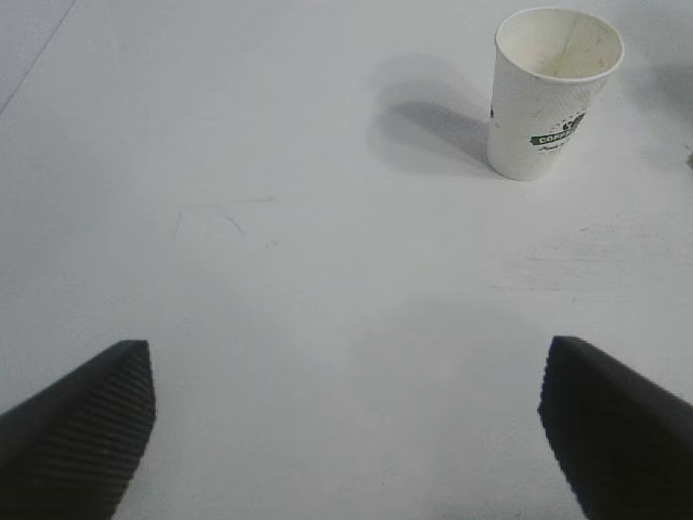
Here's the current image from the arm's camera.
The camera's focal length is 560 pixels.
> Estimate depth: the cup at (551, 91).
354 millimetres
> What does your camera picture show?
It shows your open gripper's dark fingers over a pale surface, with a paper cup standing further away on the right.
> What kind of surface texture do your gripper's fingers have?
Fine ridges
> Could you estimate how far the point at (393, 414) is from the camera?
341 millimetres
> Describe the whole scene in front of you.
A white paper cup with dark green printing stands upright on a pale, lightly scuffed surface, towards the top right of the view. Two dark gripper fingers reach in from the lower left and lower right, with nothing held between them. A small part of something dark is just visible at the right edge.
